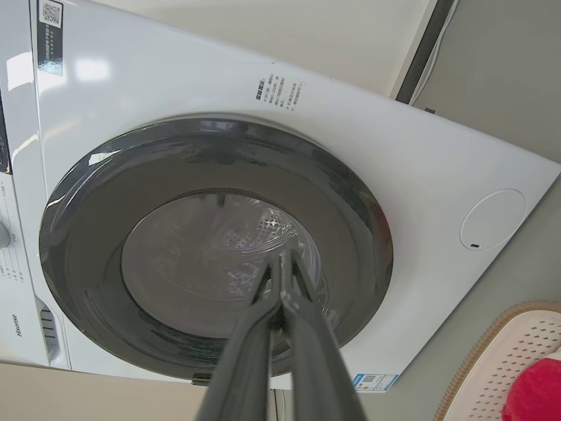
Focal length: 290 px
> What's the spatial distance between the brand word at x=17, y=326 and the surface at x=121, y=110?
0.363m
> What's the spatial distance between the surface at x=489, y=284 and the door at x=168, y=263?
0.422m
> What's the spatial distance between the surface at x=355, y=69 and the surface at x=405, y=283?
0.388m
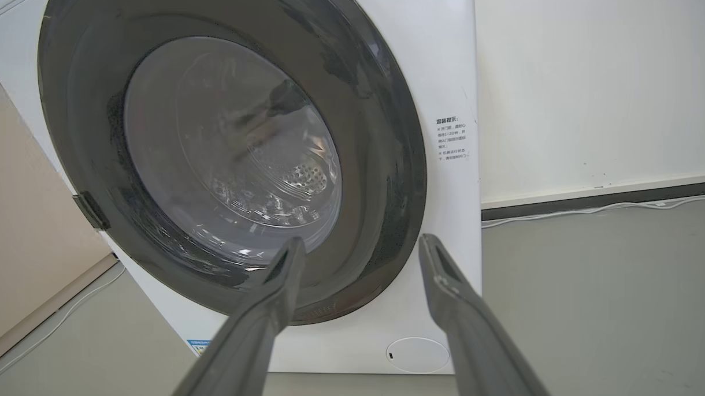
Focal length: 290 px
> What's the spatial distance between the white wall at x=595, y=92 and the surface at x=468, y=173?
0.515m
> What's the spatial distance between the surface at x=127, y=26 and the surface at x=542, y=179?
0.771m
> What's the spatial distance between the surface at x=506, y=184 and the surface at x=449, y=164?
0.493m
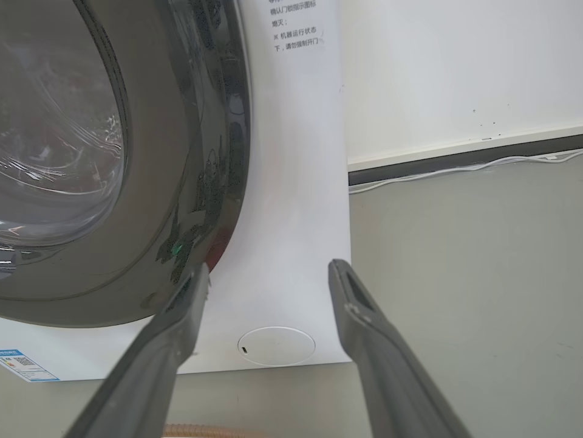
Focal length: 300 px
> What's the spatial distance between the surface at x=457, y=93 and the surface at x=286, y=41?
0.538m
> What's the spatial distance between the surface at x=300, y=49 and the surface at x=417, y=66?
0.469m
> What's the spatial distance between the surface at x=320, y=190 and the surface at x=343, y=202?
0.020m
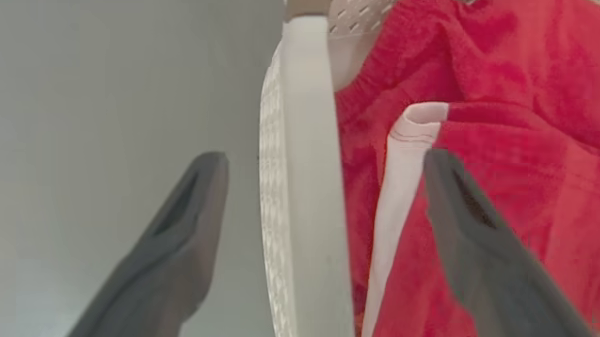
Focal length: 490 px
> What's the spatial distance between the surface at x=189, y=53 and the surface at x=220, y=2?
0.033m
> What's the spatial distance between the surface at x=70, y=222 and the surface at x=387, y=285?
0.149m
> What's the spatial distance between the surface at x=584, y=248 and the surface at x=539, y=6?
0.111m
